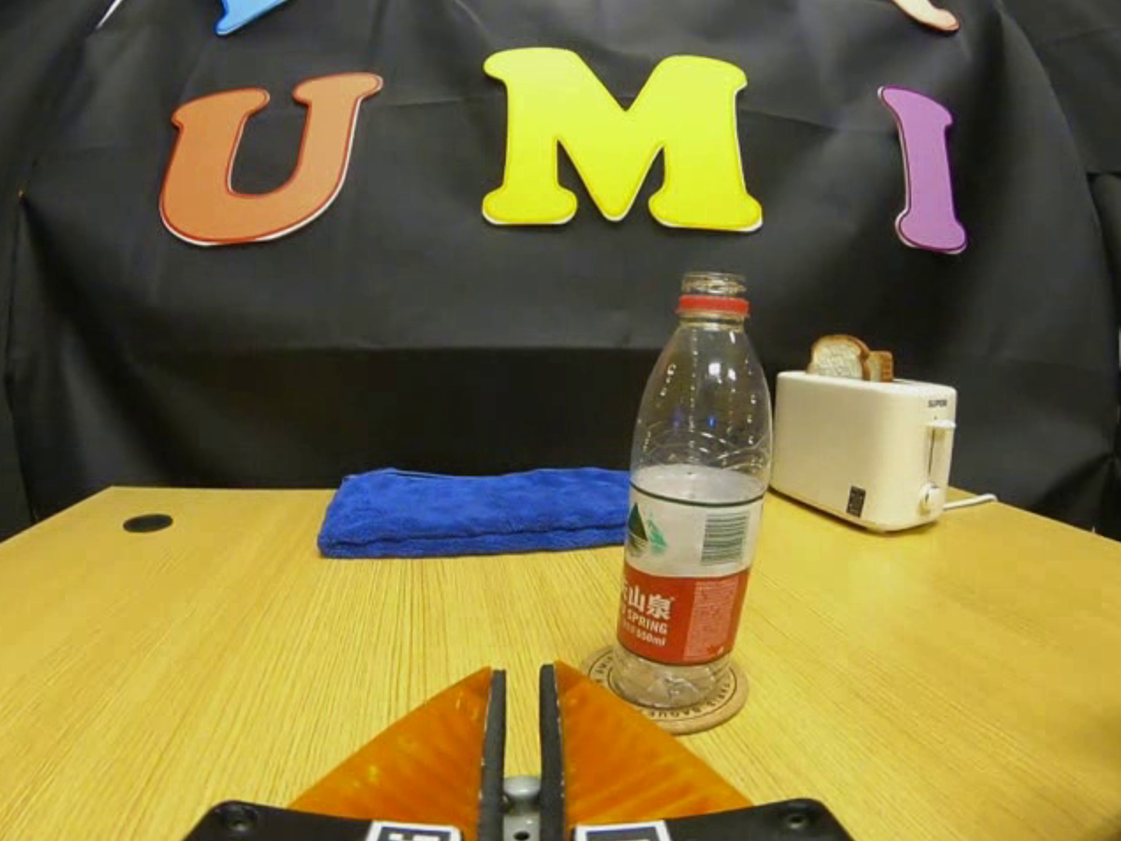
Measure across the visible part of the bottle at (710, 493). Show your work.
Real size: about 5.4 cm
Edge pixels: (631, 484), (763, 499)
Size in pixels = sqrt((763 - 631)^2 + (499 - 484)^2) = 133 px
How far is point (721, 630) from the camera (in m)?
0.221
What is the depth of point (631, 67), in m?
0.577
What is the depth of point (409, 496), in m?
0.495
